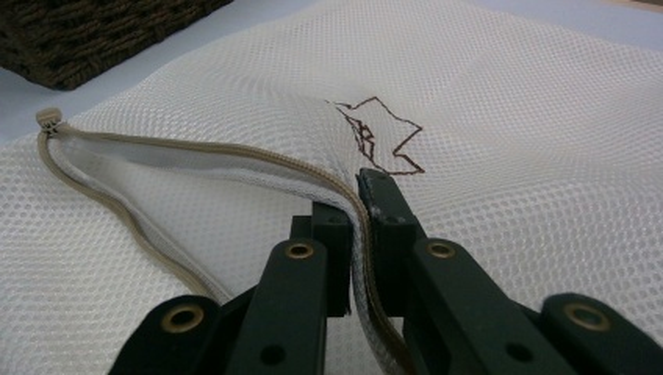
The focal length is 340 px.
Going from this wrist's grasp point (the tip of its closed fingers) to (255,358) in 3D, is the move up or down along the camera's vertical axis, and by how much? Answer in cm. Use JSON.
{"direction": "down", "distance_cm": 1.8}

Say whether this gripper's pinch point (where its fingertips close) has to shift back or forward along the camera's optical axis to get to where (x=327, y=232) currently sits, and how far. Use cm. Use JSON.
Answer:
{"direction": "back", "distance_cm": 2.9}

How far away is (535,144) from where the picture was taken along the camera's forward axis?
0.187 metres

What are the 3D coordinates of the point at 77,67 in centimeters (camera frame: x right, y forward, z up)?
(-17.1, 22.7, 8.0)

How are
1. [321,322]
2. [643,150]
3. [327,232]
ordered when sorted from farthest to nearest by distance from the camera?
[643,150]
[327,232]
[321,322]

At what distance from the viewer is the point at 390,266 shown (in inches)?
3.16

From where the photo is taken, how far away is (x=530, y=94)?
0.704ft

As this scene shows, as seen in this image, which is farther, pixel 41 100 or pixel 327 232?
pixel 41 100

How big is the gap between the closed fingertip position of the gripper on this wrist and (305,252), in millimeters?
40

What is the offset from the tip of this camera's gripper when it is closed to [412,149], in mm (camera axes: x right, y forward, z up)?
(36, 74, 27)

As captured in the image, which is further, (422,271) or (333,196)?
(333,196)

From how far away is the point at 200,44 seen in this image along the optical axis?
266 mm

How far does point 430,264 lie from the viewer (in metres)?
0.069

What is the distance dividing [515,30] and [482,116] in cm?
11.7

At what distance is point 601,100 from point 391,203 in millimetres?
204

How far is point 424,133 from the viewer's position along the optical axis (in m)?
0.195

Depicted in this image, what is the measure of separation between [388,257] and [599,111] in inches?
8.01

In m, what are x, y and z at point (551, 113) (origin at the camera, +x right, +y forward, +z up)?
(0.133, 0.203, 0.044)

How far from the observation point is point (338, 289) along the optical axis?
3.25 inches

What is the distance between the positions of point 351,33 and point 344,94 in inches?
3.17

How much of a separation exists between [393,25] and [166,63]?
17.7 cm

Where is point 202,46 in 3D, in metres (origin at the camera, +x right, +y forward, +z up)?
(-0.100, 0.264, 0.110)

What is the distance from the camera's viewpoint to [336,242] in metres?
0.083

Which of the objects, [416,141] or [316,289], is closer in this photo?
[316,289]

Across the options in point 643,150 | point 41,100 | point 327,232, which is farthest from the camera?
point 41,100

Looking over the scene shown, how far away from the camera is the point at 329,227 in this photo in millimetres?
83

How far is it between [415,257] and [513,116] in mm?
168
